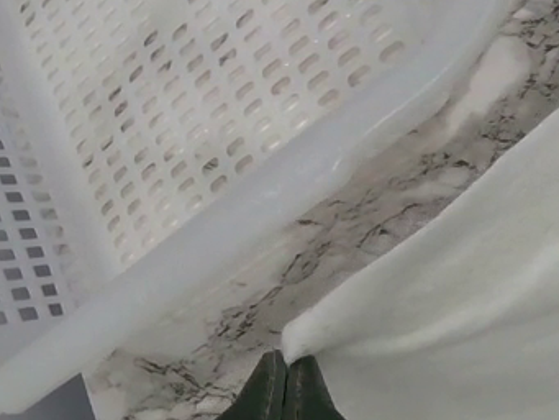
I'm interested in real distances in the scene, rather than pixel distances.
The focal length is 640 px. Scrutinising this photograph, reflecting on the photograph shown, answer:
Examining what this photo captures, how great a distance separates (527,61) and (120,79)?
0.20 m

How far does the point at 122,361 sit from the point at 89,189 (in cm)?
8.9

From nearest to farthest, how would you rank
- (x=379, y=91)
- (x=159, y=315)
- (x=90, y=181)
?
(x=379, y=91), (x=159, y=315), (x=90, y=181)

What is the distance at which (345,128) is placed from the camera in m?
0.15

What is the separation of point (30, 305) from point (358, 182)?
15.7 centimetres

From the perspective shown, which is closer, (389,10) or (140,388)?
(389,10)

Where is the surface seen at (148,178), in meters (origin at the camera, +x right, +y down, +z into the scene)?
(-0.063, -0.015, 0.319)

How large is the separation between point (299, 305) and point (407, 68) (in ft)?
0.49

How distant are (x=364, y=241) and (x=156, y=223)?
4.18 inches

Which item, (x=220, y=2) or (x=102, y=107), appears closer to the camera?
(x=220, y=2)

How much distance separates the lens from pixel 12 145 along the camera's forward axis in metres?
0.34

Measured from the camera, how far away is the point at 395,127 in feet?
0.50

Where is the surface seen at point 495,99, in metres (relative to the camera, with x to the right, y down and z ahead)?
(0.081, -0.041, 0.242)

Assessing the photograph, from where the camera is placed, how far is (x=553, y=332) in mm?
204

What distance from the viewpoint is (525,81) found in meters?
0.24

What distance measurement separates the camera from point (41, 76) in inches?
14.44

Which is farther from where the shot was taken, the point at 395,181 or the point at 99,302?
the point at 395,181

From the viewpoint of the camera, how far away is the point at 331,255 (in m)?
0.27

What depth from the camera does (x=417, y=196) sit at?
0.832 ft

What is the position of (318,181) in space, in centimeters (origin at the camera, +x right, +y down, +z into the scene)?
(1.0, -0.7, 15.9)

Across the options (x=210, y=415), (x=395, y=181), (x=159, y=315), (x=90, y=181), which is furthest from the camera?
(x=90, y=181)

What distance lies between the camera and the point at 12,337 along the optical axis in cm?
27.8
